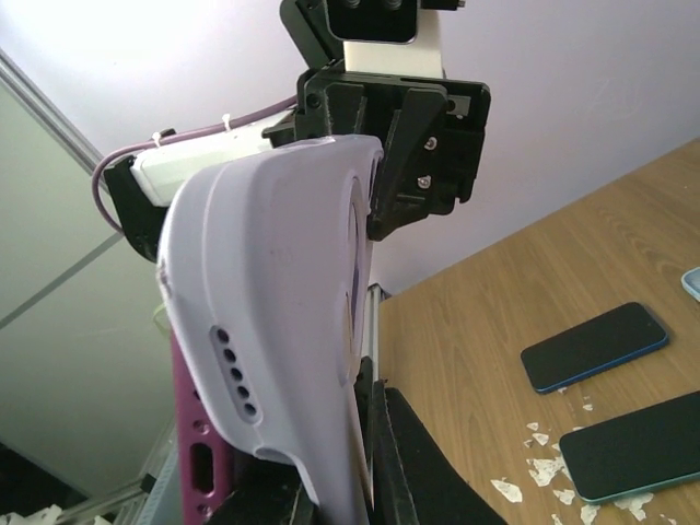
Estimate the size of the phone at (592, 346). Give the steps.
Actual span ≈ 14.6 cm
Edge pixels: (527, 375), (655, 320)
Apparent span = sqrt((655 - 527)^2 + (375 - 320)^2) = 139 px
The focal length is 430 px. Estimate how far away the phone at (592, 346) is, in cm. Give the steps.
Distance from the camera = focal length * actual span / apparent span = 430 * 14.6 / 139 = 45.2 cm
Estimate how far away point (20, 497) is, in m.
1.221
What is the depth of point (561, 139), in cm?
72.5
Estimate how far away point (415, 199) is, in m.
0.221
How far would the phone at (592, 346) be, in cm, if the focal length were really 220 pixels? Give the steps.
Distance from the camera = focal length * actual span / apparent span = 220 * 14.6 / 139 = 23.1 cm
